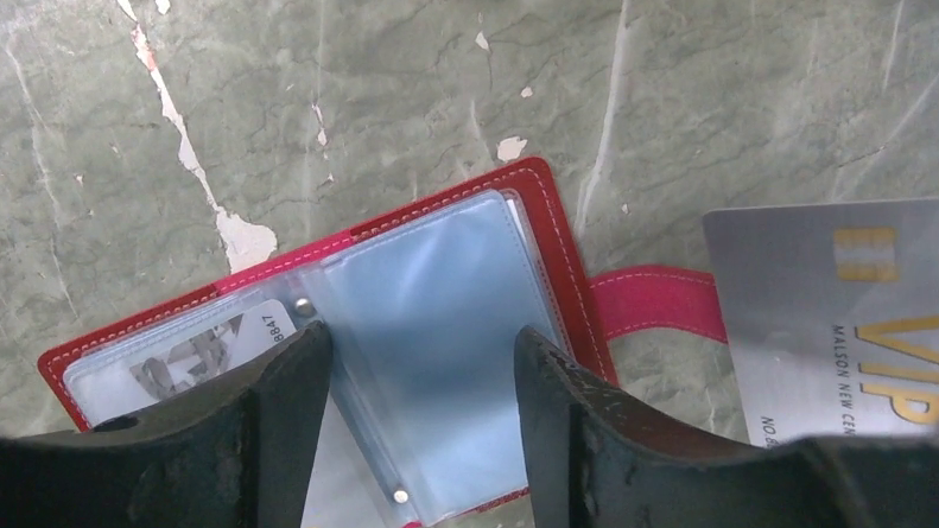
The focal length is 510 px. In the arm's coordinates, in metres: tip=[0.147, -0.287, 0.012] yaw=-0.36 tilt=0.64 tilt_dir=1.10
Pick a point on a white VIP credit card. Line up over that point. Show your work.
White VIP credit card: at (127, 382)
Going straight down, the gripper lands at: (421, 329)
Error right in the picture ≈ -0.089 m
Error up in the picture ≈ -0.017 m
Picture right, in the arm's axes = (cos(yaw), sin(yaw)) = (cos(-0.36), sin(-0.36)) = (0.936, -0.352)
Picture up, in the arm's axes = (-sin(yaw), cos(yaw)) = (0.352, 0.936)
Move = error right × picture right + error up × picture up = -0.089 × (0.936, -0.352) + (-0.017) × (0.352, 0.936) = (-0.089, 0.015) m
Goal = tip + move = (0.147, -0.287) + (-0.089, 0.015) = (0.058, -0.272) m
Length of the move = √((-0.089)² + 0.015²) = 0.090 m
Already lined up (within 0.02 m)? 0.090 ≥ 0.02, so no
